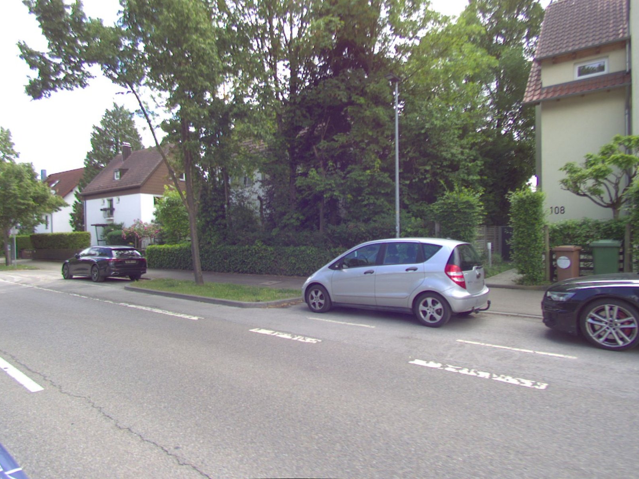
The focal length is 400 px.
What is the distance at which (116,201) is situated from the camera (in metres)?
36.6

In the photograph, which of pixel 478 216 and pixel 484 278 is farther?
pixel 478 216

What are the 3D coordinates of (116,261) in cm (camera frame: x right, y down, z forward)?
(-814, 87, 1556)

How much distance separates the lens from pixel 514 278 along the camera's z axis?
1064 centimetres

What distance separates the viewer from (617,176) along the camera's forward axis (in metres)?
10.8

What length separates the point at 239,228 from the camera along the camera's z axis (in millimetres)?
17695

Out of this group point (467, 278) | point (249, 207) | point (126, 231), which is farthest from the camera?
point (126, 231)

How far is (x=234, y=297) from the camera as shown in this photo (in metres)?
9.93

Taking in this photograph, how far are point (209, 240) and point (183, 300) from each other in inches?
321

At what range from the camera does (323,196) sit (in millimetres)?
14980

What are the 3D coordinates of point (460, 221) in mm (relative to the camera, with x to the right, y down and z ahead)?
(3868, -485, 11200)

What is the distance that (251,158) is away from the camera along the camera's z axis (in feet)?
57.6

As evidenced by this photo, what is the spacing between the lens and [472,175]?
43.8 feet

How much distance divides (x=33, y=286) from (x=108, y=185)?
86.6 ft

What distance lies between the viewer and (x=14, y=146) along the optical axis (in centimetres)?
3183

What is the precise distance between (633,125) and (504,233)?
22.2 ft

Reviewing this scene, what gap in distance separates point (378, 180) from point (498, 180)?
660 centimetres

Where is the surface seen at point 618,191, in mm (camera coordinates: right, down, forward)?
(7786, -1226, 10862)

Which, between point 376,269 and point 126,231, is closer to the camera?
point 376,269

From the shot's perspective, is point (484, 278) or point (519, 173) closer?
point (484, 278)

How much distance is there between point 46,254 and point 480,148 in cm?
3444

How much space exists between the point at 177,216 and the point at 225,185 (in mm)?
8563

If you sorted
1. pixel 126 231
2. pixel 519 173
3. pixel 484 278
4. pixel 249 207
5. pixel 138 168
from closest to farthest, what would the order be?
pixel 484 278 < pixel 249 207 < pixel 519 173 < pixel 126 231 < pixel 138 168
